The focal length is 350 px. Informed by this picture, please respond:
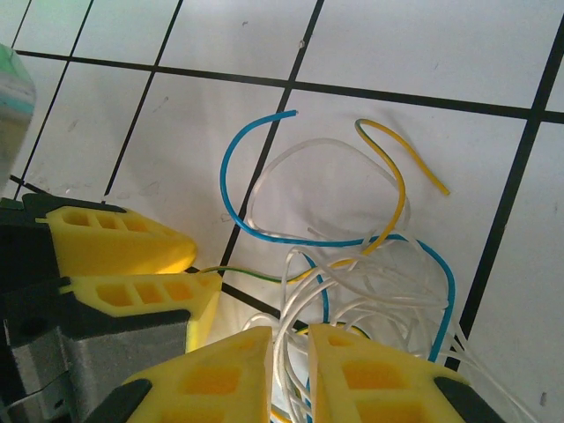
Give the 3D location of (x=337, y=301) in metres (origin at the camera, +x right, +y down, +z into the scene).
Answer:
(0.021, 0.034, 0.135)

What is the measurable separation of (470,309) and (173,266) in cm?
12.4

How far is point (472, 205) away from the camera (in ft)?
0.395

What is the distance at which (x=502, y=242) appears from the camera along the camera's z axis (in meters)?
0.114

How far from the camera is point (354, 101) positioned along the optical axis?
0.149 metres

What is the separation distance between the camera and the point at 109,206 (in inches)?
6.24

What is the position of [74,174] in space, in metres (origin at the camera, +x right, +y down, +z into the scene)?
(-0.138, -0.027, 0.230)

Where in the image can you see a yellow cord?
(397, 176)

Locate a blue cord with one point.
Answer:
(224, 177)

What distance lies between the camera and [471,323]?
0.114 meters

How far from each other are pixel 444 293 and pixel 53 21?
1.148 ft

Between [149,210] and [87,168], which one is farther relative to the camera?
[87,168]

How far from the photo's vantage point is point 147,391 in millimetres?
61

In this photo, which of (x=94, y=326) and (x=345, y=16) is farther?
(x=345, y=16)

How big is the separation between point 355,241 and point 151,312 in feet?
0.254

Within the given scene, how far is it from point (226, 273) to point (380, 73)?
0.111 m

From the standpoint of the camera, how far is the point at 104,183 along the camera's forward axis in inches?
8.43

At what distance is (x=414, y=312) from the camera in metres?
0.122

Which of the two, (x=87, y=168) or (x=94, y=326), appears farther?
(x=87, y=168)
